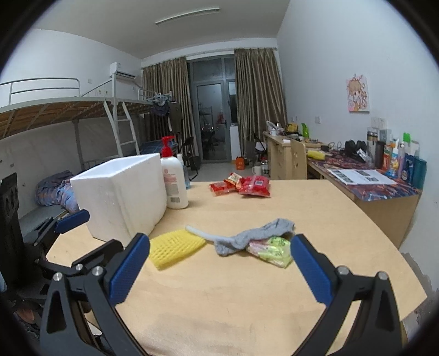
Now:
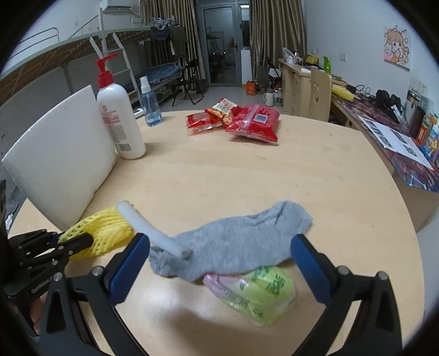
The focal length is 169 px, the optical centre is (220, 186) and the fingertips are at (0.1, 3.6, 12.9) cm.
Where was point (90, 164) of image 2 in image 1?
[155, 205]
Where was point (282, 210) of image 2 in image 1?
[277, 222]
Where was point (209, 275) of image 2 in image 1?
[250, 243]
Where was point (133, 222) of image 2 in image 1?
[200, 234]
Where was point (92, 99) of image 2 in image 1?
[160, 163]
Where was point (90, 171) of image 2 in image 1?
[154, 210]
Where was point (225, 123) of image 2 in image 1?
[237, 188]
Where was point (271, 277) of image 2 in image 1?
[279, 239]
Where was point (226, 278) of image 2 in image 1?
[259, 244]
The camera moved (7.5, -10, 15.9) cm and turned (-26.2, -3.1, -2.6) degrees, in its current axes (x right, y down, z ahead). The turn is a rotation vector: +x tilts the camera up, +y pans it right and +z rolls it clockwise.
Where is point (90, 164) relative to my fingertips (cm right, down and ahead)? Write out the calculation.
Same point in image 1: (155, 205)
Lens distortion: too large to triangulate
Depth by eye ~ 21.0 cm
Right of the camera ~ -20.7 cm
Down from the camera ~ -3.5 cm
From the fingertips = (right, down, depth) - fingertips = (-20.7, -3.5, 21.0) - (0.1, 3.6, 12.9) = (-20.8, -7.1, 8.1) cm
Between the fingers? no
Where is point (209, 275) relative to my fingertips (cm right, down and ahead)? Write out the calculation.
Same point in image 1: (250, 243)
Lens distortion: significant, but it mostly cancels in the depth
Without the rotation = (250, 243) rotated by (26.2, 3.1, 2.6) degrees = (257, 165)
Shift in y = 165 - 275 = -110 px
Pixels from centre = 165 - 186 = -21 px
Depth = (focal length * move down - pixels from centre * move ahead) / shift = (169 * (-10) - (-21) * 15.9) / (-110) = (-1690 - (-333.9)) / (-110) = -1356.1 / (-110) = 12.3 cm
Right of the camera ~ -0.9 cm
Down from the camera ~ 7.2 cm
From the fingertips = (right, down, depth) - fingertips = (-0.9, 7.2, 12.3) - (0.1, 3.6, 12.9) = (-1.0, 3.6, -0.6) cm
Between the fingers? no
